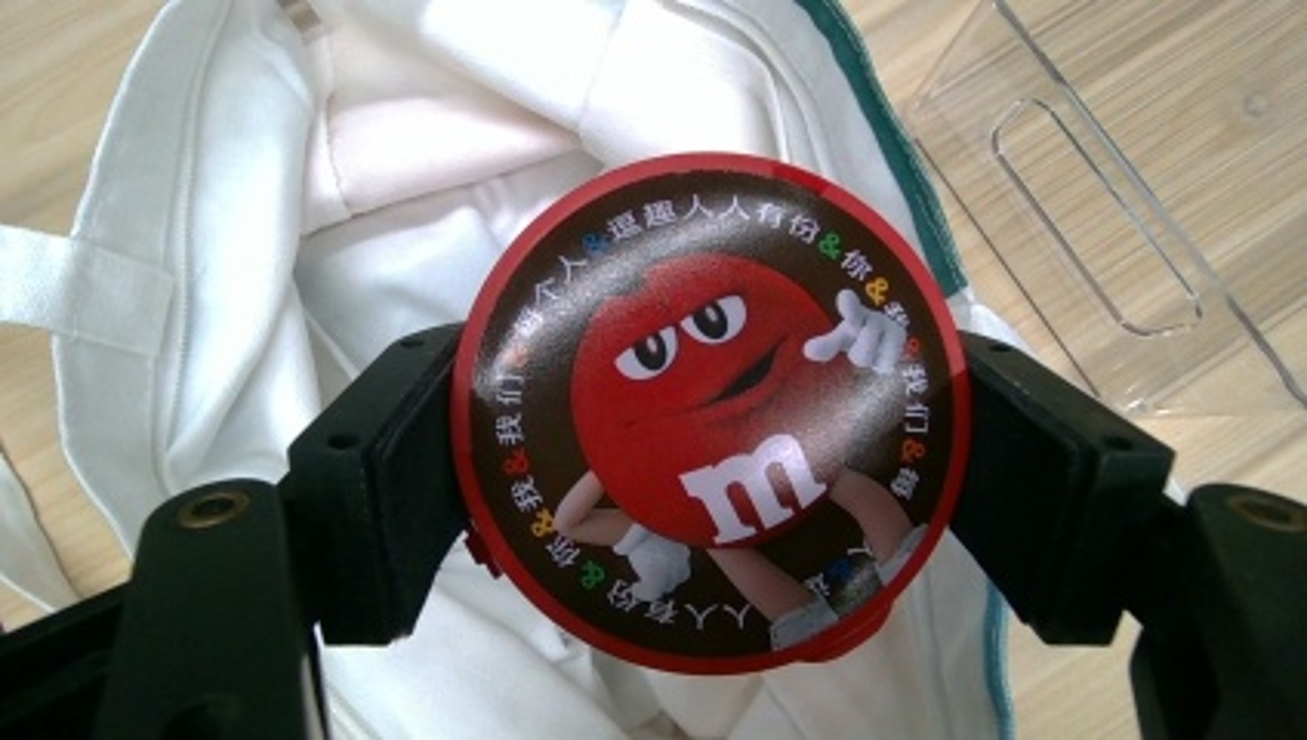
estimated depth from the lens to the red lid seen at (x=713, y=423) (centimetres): 8.5
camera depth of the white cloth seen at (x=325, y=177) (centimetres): 22.9
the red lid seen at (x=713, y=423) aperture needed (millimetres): 66
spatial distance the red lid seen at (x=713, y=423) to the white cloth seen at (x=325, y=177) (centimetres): 20.1
